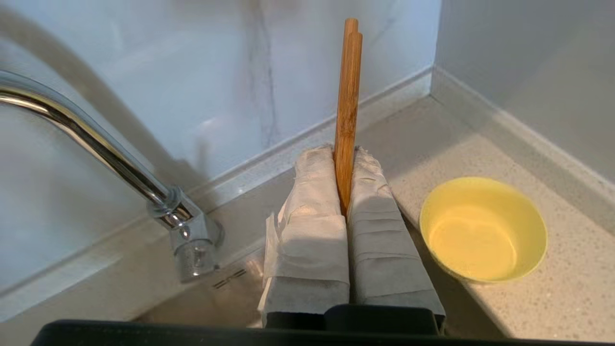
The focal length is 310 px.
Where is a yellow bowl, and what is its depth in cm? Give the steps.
Location: (482, 230)
Edges: (483, 177), (483, 282)
Apparent size = 282 - 177 = 105 px
Real size ≈ 11.6 cm
Distance = focal length × real size / apparent size = 310 × 11.6 / 105 = 34.2 cm
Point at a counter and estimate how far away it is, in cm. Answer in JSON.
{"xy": [552, 298], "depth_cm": 31.5}
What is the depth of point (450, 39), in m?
0.44
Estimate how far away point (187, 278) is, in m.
0.35
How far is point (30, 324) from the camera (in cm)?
42.0
